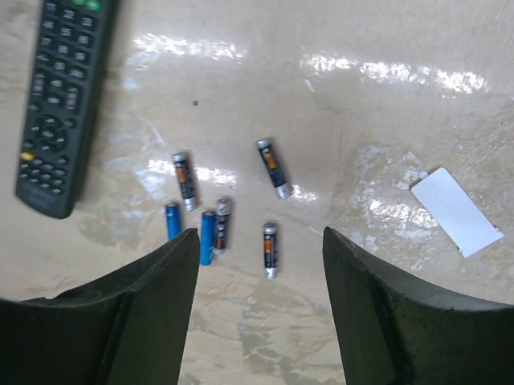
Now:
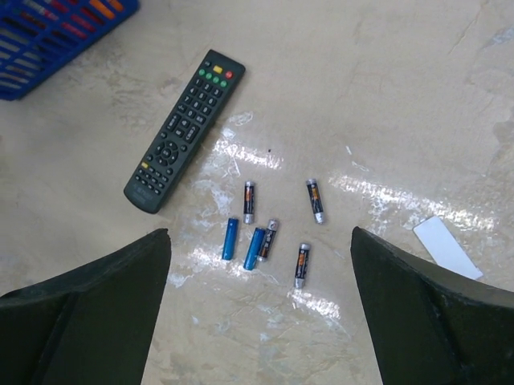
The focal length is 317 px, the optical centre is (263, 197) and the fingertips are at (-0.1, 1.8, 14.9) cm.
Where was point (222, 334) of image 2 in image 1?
[196, 329]
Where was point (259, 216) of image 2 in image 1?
[204, 195]
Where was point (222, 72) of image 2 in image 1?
out of view
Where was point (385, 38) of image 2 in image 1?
out of view
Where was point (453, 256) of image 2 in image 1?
[463, 217]
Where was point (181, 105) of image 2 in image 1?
[41, 54]
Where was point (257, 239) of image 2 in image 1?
[208, 229]
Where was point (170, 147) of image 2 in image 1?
[52, 124]
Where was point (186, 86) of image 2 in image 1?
[39, 15]
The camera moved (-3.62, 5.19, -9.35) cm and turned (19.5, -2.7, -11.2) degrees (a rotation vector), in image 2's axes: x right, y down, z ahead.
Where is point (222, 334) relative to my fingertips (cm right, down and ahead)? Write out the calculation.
In image 1: (196, 329)
Lens distortion: small
With the camera's turn undone = (196, 329) rotated by (-19.5, 2.7, 11.2) degrees = (156, 460)
Shift in y = 460 − 334 = 126 px
Pixels from centre = 460 − 197 = 263 px
Depth = (focal length × move down − pixels from centre × move ahead) ÷ shift = (317 × 5.19 − 263 × (-9.35)) ÷ 126 = (1645.23 − (-2459.05)) ÷ 126 = 4104.28 ÷ 126 = 32.6 cm
Right of the camera = (x − centre x) × depth ÷ focal length = (222 − 263) × 32.6 ÷ 317 = -4.2 cm
Down from the camera = (y − centre y) × depth ÷ focal length = (334 − 197) × 32.6 ÷ 317 = 14.1 cm
From the fingertips = (right, down, depth) − fingertips = (-4.2, 14.1, 32.6) − (-0.1, 1.8, 14.9) = (-4.1, 12.3, 17.7) cm
Between the fingers? no
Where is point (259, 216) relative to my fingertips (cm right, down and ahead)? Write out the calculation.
In image 1: (204, 195)
Lens distortion: small
With the camera's turn undone = (204, 195) rotated by (-19.5, 2.7, 11.2) degrees = (207, 295)
Shift in y = 295 − 216 = 79 px
Pixels from centre = 295 − 197 = 98 px
Depth = (focal length × move down − pixels from centre × move ahead) ÷ shift = (317 × 5.19 − 98 × (-9.35)) ÷ 79 = (1645.23 − (-916.3)) ÷ 79 = 2561.53 ÷ 79 = 32.4 cm
Right of the camera = (x − centre x) × depth ÷ focal length = (259 − 263) × 32.4 ÷ 317 = -0.4 cm
Down from the camera = (y − centre y) × depth ÷ focal length = (216 − 197) × 32.4 ÷ 317 = 1.9 cm
From the fingertips = (right, down, depth) − fingertips = (-0.4, 1.9, 32.4) − (-0.1, 1.8, 14.9) = (-0.3, 0.1, 17.5) cm
Between the fingers? no
